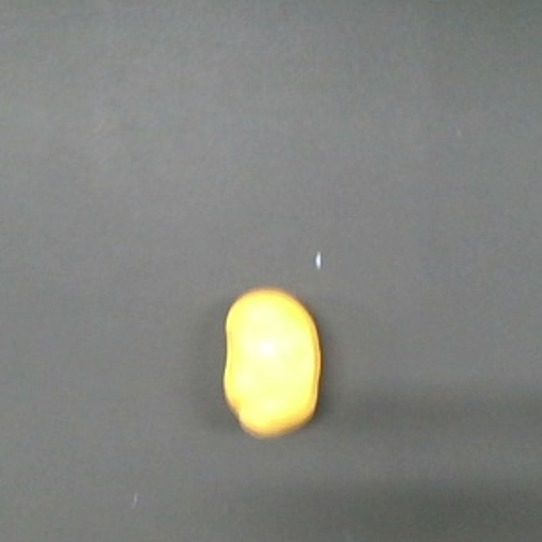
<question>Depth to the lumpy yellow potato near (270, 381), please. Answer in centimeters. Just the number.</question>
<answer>43.7</answer>
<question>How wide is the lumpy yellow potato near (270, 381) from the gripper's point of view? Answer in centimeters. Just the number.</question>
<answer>6.1</answer>
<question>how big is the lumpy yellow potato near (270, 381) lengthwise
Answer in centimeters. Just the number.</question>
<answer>9.7</answer>
